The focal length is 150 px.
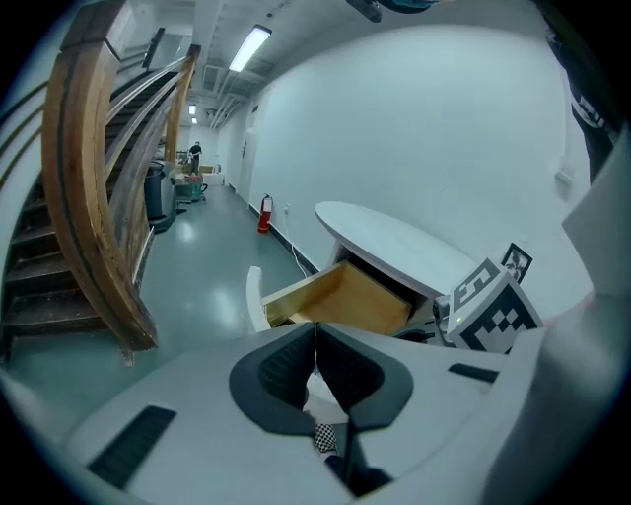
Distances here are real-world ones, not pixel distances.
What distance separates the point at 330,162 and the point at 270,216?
112.6cm

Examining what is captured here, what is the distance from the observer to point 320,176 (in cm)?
116.3

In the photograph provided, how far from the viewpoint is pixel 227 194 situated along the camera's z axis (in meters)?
3.096

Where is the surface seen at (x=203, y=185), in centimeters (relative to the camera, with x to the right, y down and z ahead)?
(-210.5, -118.8, 237.3)

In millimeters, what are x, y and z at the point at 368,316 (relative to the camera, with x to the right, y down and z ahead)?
(162, 203, 406)

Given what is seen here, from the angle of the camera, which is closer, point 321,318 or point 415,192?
point 321,318

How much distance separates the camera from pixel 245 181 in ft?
8.729

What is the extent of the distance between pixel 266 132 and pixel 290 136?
77.7 centimetres

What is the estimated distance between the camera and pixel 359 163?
35.08 inches

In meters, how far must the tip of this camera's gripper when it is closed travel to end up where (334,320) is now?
0.307

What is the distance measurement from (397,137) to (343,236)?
855mm

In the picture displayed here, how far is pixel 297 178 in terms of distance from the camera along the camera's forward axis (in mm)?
1399

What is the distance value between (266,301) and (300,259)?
1.266 meters

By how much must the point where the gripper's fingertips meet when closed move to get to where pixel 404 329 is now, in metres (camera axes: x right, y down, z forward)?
(0.119, 0.061, 0.064)

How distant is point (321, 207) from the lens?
1.319 feet

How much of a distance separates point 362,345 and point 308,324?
0.042 metres

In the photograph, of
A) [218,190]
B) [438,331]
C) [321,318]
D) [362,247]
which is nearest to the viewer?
[438,331]

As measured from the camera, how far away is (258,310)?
0.158 meters

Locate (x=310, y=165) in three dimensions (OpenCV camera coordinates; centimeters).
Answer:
(-3.1, -74.1, 124.2)

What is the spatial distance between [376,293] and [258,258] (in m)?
1.238

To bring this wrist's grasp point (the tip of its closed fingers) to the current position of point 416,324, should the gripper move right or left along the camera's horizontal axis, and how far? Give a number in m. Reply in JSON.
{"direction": "right", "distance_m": 0.135}

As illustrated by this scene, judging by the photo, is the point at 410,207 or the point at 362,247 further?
the point at 410,207

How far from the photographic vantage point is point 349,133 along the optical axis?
2.959ft

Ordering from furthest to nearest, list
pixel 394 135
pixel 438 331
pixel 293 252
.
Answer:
pixel 293 252, pixel 394 135, pixel 438 331

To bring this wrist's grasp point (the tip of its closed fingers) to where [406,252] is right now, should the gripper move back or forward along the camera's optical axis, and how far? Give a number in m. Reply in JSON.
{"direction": "forward", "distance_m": 0.160}

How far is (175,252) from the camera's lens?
110.3 cm
